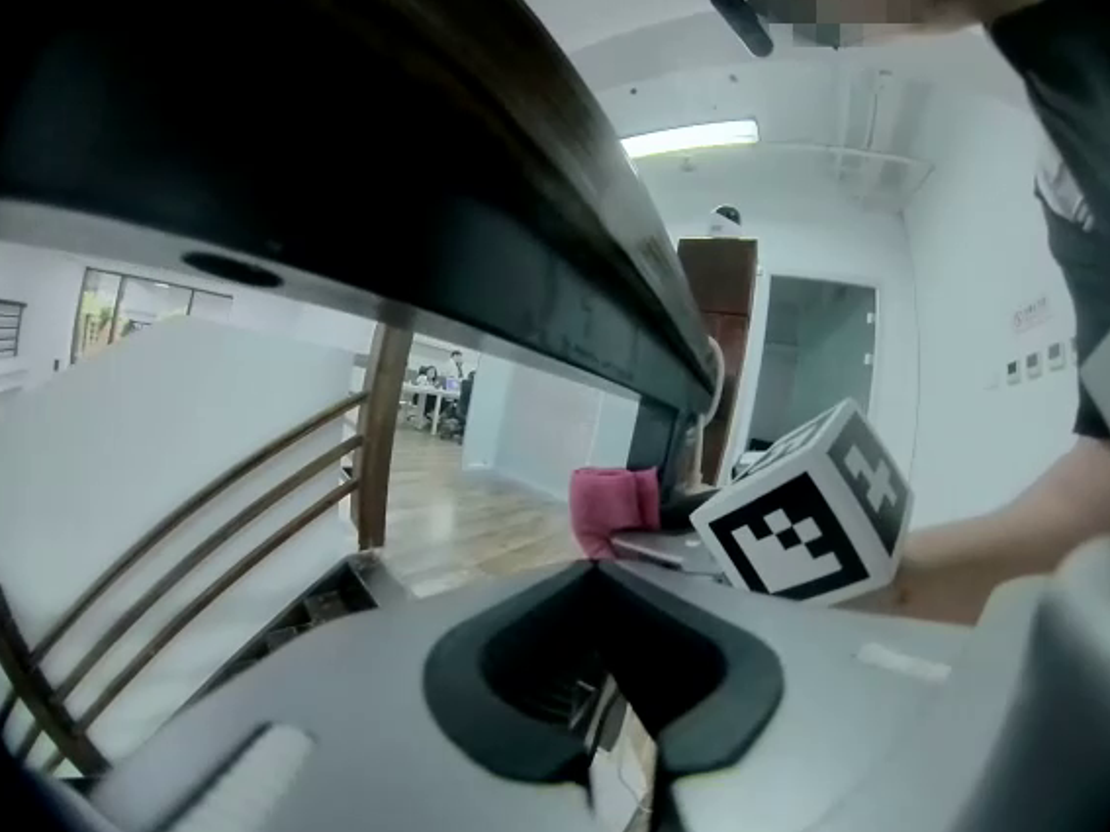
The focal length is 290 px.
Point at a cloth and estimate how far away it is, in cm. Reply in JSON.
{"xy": [609, 502], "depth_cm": 20.0}
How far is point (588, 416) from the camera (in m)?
2.534
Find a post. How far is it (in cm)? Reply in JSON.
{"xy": [388, 355], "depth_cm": 103.2}
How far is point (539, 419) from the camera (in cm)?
278.0
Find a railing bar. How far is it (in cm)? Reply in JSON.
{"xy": [331, 498], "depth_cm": 96.1}
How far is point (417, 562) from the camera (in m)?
1.125
